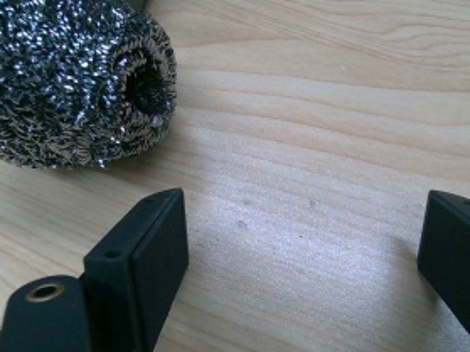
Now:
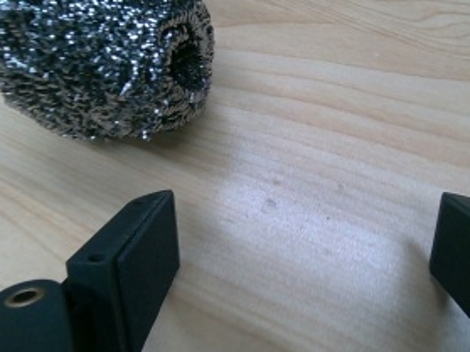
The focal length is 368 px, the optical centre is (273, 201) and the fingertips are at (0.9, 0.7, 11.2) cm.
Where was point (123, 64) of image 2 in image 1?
[75, 93]
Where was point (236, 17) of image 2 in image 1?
[202, 36]
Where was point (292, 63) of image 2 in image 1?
[259, 80]
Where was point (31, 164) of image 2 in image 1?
out of view
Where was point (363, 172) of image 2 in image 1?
[334, 188]
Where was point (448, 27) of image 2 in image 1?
[414, 39]
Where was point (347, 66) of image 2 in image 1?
[315, 81]
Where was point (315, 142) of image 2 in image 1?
[285, 159]
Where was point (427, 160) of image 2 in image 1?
[397, 172]
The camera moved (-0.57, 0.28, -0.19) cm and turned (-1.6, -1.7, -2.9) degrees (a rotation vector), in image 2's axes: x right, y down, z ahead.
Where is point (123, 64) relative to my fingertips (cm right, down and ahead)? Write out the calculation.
In image 1: (75, 93)
Lens distortion: small
Without the rotation = (75, 93) rotated by (1.6, 1.7, 2.9) degrees = (93, 74)
Parallax in x = 93 - 123 = -30 px
Pixels from centre = 93 - 273 = -180 px
Depth = (focal length · move right - pixels from centre · move ahead) / parallax = (368 · (-0.57) - (-180) · (-0.19)) / (-30) = (-209.76 - 34.2) / (-30) = -243.96 / (-30) = 8.1 cm
Right of the camera = (x - centre x) · depth / focal length = (123 - 273) · 8.1 / 368 = -3.3 cm
Down from the camera = (y - centre y) · depth / focal length = (64 - 201) · 8.1 / 368 = -3.0 cm
From the fingertips = (right, down, depth) - fingertips = (-3.3, -3.0, 8.1) - (0.9, 0.7, 11.2) = (-4.2, -3.7, -3.1) cm
Is that point where the fingertips would close? no
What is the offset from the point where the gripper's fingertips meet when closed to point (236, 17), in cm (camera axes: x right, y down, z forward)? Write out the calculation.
In image 1: (202, 36)
Lens distortion: small
Without the rotation = (202, 36) rotated by (1.6, 1.7, 2.9) degrees = (221, 21)
Parallax in x = 221 - 236 = -15 px
Pixels from centre = 221 - 273 = -52 px
Depth = (focal length · move right - pixels from centre · move ahead) / parallax = (368 · (-0.57) - (-52) · (-0.19)) / (-15) = (-209.76 - 9.88) / (-15) = -219.64 / (-15) = 14.6 cm
Right of the camera = (x - centre x) · depth / focal length = (236 - 273) · 14.6 / 368 = -1.5 cm
Down from the camera = (y - centre y) · depth / focal length = (17 - 201) · 14.6 / 368 = -7.3 cm
From the fingertips = (right, down, depth) - fingertips = (-1.5, -7.3, 14.6) - (0.9, 0.7, 11.2) = (-2.4, -8.0, 3.4) cm
Is that point where the fingertips would close? no
